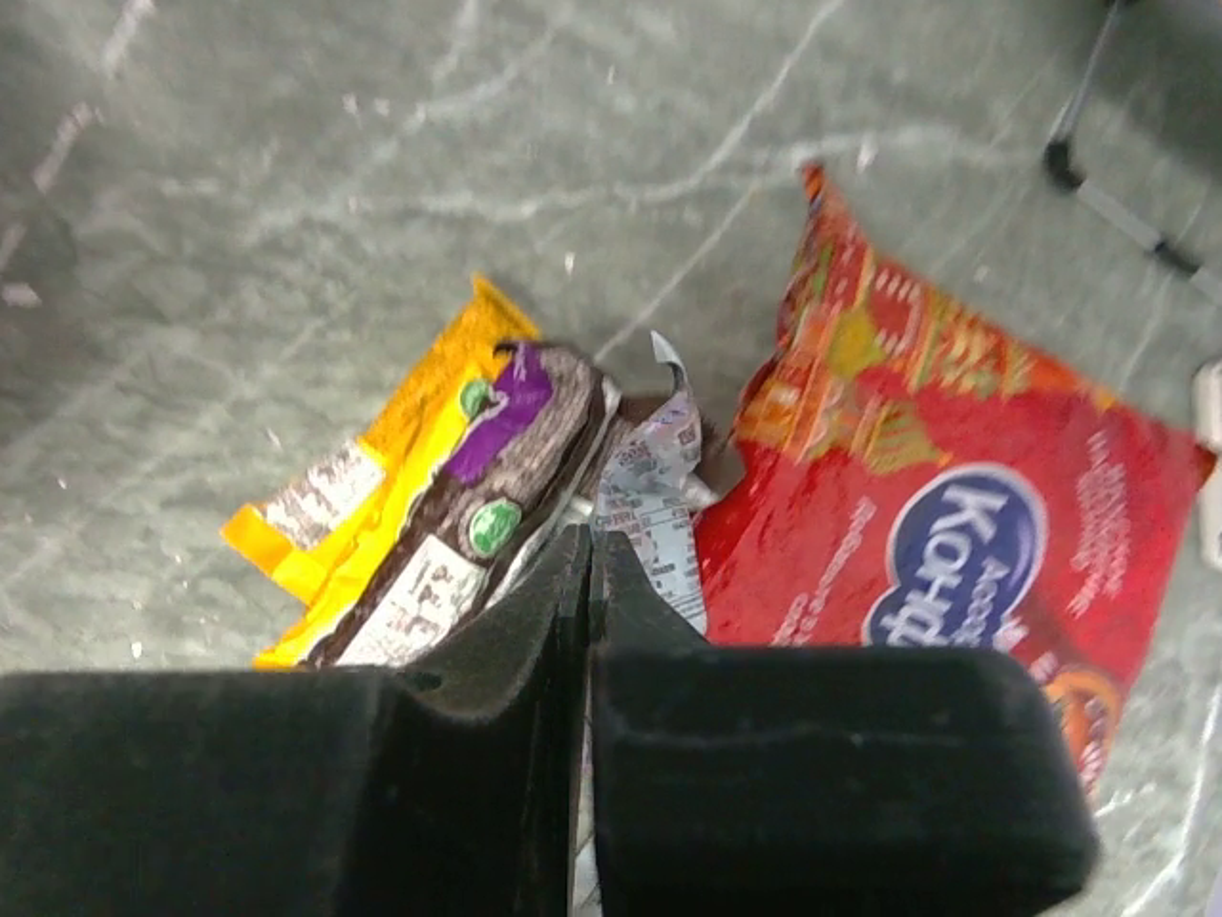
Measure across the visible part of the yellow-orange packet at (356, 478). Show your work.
Physical span ≈ 12.1 cm
Edge pixels: (262, 572), (523, 315)
Apparent span = sqrt((523 - 262)^2 + (572 - 315)^2) = 366 px
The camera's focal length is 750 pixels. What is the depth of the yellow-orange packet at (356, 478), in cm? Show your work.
Distance from the camera = focal length * physical span / apparent span = 750 * 12.1 / 366 = 24.8 cm
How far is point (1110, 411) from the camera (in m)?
0.288
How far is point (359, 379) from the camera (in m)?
0.263
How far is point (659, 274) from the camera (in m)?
0.294
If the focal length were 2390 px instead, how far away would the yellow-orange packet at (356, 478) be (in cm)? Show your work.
Distance from the camera = focal length * physical span / apparent span = 2390 * 12.1 / 366 = 79.0 cm
